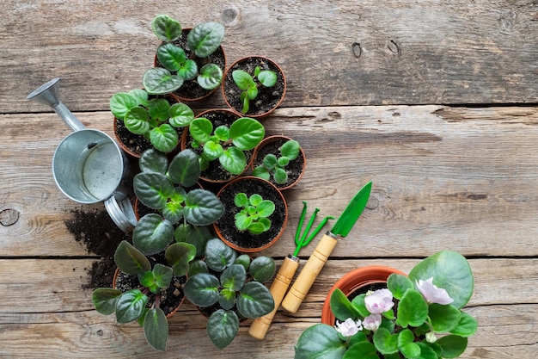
The width across the galvanized metal watering can at (88,163) works out to 9 centimeters.
Along its longest axis, the galvanized metal watering can at (88,163) measures 21 centimeters.
Physically, the garden trowel at (325,249) is about 20 centimeters in length.
The width of the rosette of leaves at (148,284) is 11 centimeters.
